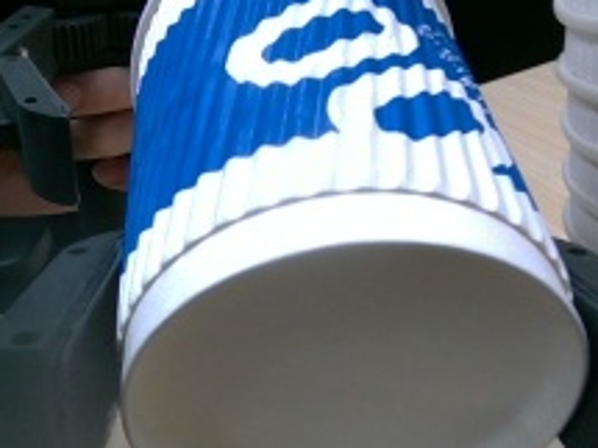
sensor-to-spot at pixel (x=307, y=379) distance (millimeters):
72
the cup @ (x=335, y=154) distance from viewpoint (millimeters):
66
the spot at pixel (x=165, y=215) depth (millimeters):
70
